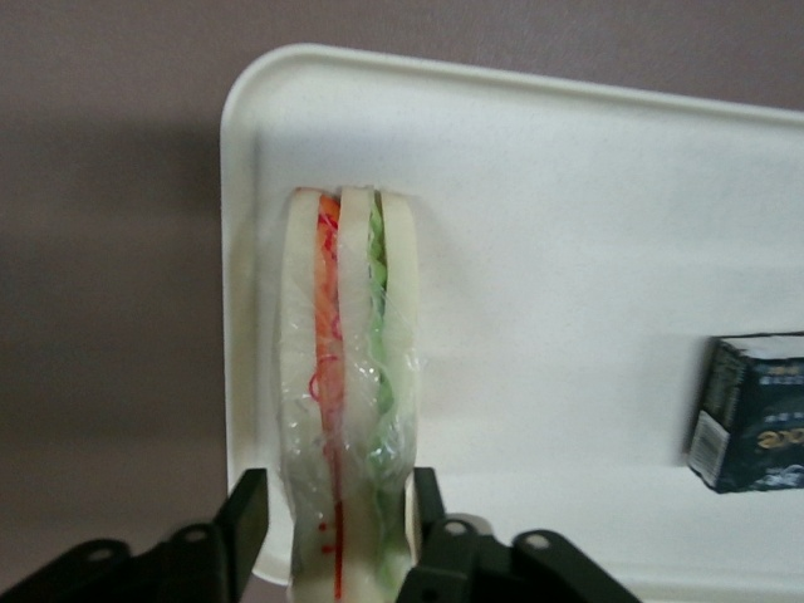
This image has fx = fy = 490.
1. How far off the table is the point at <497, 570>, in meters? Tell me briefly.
Its height is 0.133 meters.
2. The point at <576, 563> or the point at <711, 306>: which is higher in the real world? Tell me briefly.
The point at <576, 563> is higher.
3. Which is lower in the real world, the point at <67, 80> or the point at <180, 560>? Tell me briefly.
It's the point at <67, 80>.
